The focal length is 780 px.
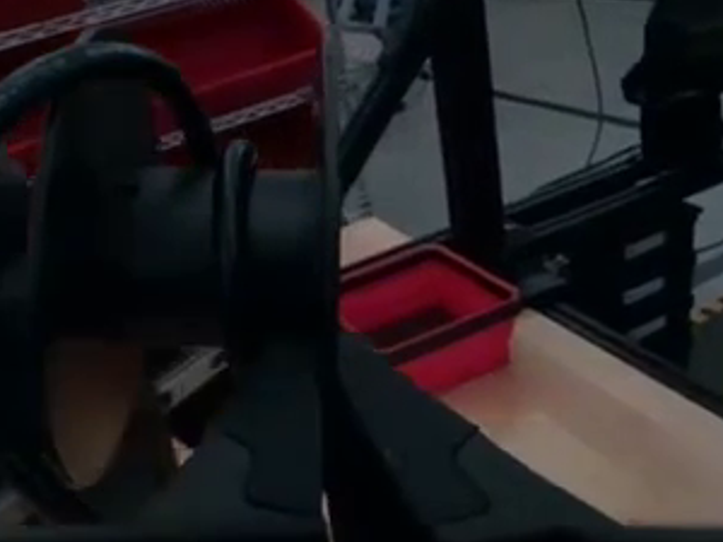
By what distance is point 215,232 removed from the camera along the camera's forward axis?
0.114m

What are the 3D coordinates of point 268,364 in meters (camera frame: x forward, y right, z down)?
(0.092, -0.011, 0.011)

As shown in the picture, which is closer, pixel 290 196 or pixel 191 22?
pixel 290 196

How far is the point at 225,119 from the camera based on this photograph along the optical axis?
1911mm

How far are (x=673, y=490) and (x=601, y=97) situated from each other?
3.139 meters

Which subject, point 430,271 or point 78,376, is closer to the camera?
point 78,376

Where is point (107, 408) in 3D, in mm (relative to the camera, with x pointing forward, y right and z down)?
(130, -44, 23)

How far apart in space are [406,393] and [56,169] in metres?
0.059

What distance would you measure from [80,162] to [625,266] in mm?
664

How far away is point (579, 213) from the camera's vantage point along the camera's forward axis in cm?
70.0

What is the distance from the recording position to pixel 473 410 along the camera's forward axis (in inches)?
20.49

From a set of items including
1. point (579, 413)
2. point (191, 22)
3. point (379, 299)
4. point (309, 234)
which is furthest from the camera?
point (191, 22)

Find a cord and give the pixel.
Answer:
[242,275]

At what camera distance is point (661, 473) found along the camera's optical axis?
0.451 m

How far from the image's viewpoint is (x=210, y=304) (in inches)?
4.57

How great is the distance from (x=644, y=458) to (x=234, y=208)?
0.406m

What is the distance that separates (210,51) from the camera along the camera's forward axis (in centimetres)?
195.3

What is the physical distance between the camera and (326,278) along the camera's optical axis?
0.110m
